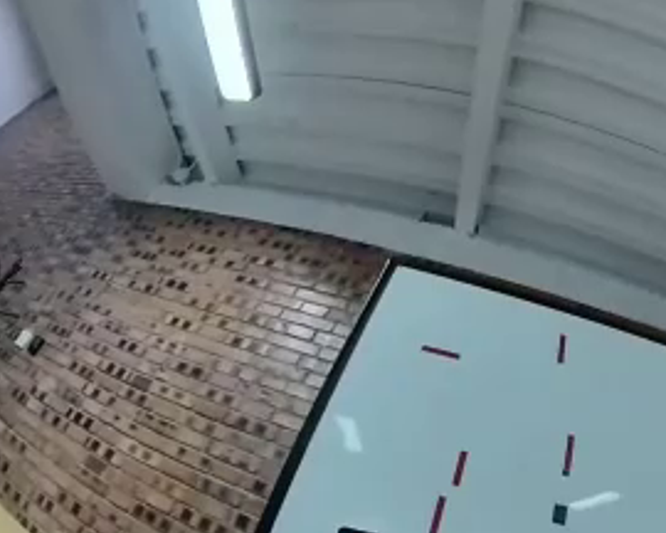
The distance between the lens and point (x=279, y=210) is 7 feet.
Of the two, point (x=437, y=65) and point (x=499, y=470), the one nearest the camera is point (x=499, y=470).
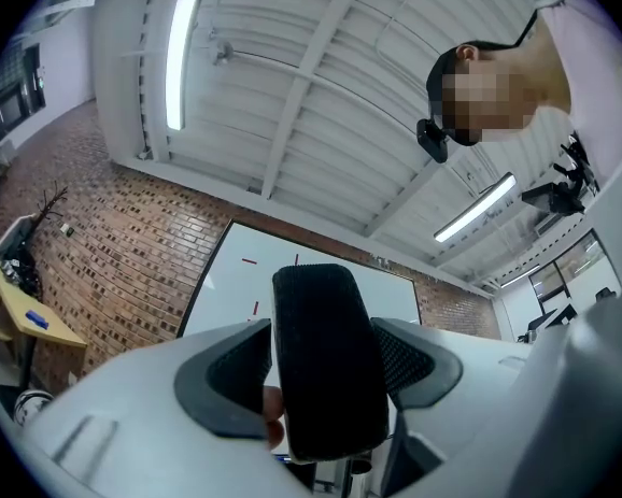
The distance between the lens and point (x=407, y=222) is 7 feet.
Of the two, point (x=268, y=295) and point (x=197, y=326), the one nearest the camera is point (x=197, y=326).
